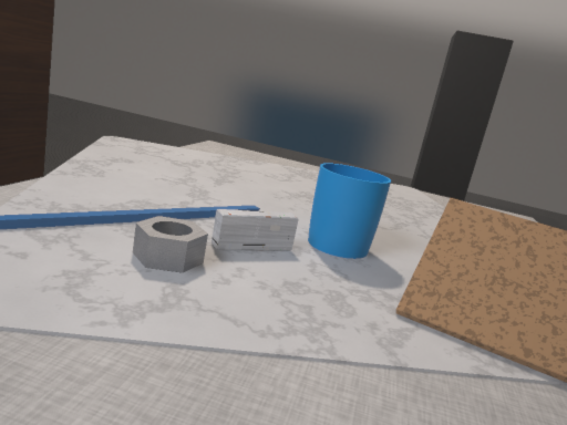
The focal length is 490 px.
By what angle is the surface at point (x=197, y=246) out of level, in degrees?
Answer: 90
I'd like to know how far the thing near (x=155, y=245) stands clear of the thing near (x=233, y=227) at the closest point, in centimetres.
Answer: 2
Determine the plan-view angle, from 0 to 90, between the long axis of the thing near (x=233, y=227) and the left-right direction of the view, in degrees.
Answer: 27
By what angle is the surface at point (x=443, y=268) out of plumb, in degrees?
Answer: 54
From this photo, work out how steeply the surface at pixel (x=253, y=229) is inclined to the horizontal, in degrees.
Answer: 90
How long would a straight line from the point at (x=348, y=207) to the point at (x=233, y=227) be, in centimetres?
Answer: 9
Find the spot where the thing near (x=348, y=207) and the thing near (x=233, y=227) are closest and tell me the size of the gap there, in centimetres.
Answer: 2
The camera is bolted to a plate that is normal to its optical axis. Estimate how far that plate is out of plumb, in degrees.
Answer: 16
